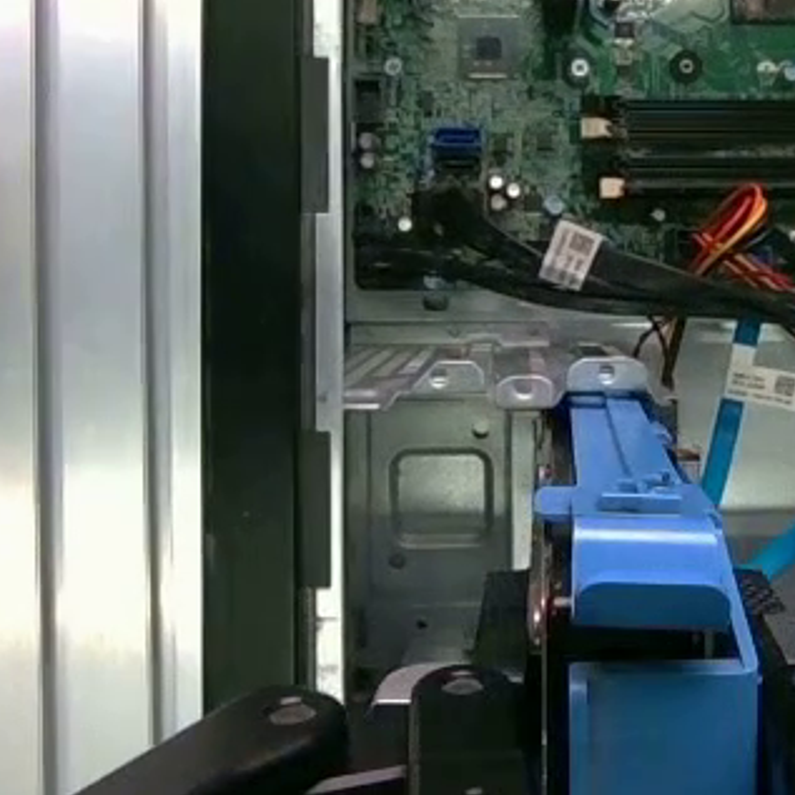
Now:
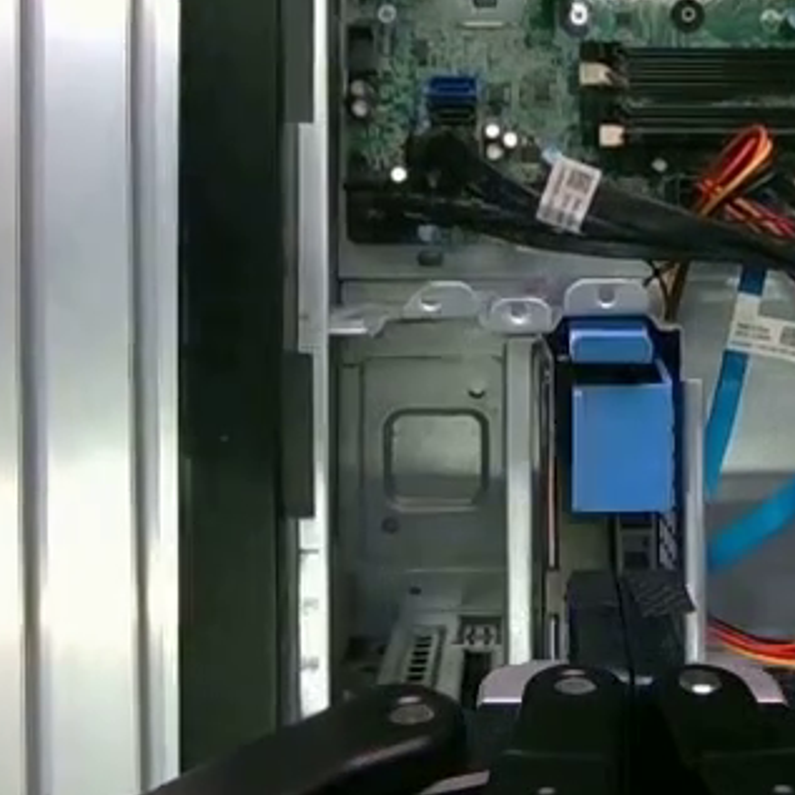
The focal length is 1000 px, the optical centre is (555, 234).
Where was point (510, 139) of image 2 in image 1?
[513, 189]
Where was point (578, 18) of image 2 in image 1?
[579, 71]
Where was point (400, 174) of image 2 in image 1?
[406, 224]
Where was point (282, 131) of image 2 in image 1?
[300, 221]
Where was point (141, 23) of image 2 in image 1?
[153, 70]
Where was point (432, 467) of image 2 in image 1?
[437, 505]
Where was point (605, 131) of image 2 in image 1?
[606, 184]
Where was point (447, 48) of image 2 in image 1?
[452, 100]
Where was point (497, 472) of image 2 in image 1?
[501, 510]
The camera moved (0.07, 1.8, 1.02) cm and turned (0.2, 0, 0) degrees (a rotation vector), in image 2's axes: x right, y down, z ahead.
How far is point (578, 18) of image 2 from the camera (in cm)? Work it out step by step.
In image 1: (579, 71)
Lens distortion: small
Without the rotation = (579, 71) rotated by (-0.2, 0, 0) degrees = (579, 75)
Shift in y = 75 − 18 = 57 px
Pixels from centre = 75 − 234 = -159 px
Depth = (focal length × move down − pixels from centre × move ahead) / shift = (1000 × 1.8 − (-159) × 1.02) / 57 = (1800 − (-162.18)) / 57 = 1962.18 / 57 = 34.4 cm
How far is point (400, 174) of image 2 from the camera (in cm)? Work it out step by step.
In image 1: (406, 224)
Lens distortion: small
Without the rotation = (406, 224) rotated by (-0.2, 0, 0) degrees = (406, 227)
Shift in y = 227 − 174 = 53 px
Pixels from centre = 227 − 234 = -7 px
Depth = (focal length × move down − pixels from centre × move ahead) / shift = (1000 × 1.8 − (-7) × 1.02) / 53 = (1800 − (-7.14)) / 53 = 1807.14 / 53 = 34.1 cm
